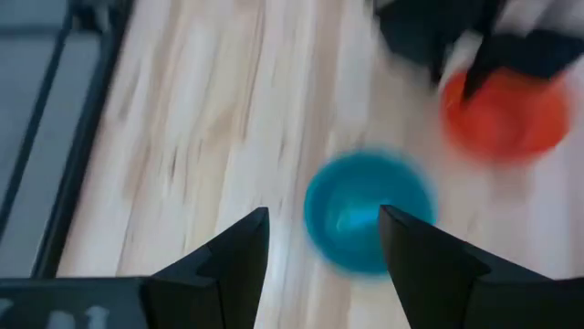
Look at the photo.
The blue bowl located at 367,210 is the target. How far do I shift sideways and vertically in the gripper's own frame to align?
Right: 0.065 m, down: 0.092 m.
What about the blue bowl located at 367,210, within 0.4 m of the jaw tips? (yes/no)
Yes.
